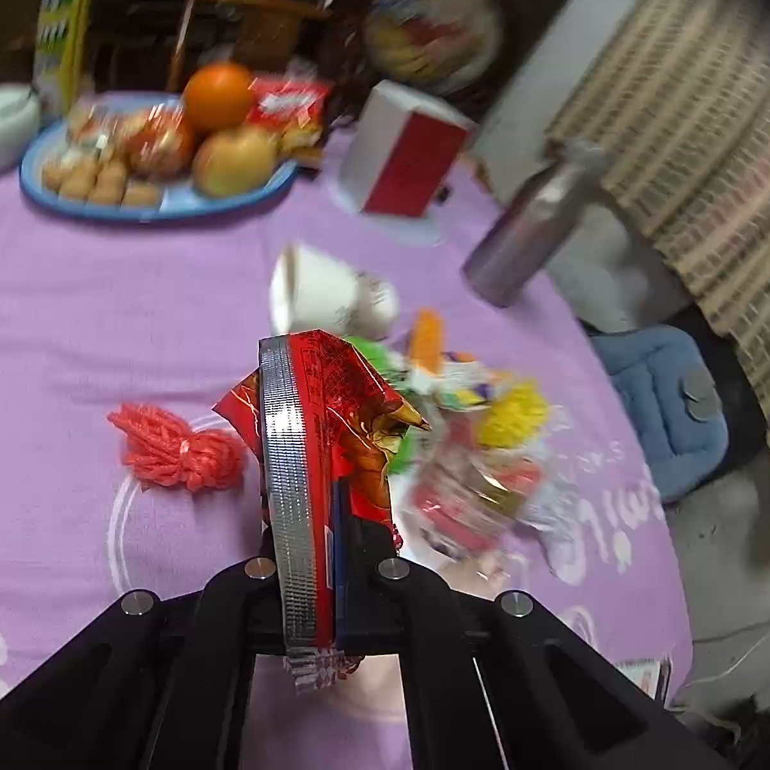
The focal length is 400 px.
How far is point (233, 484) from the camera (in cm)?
20.5
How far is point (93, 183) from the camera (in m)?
0.27
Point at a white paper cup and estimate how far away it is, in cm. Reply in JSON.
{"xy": [315, 292], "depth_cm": 24.9}
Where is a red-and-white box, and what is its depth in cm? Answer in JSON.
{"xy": [408, 142], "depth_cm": 32.9}
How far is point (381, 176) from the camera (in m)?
0.36
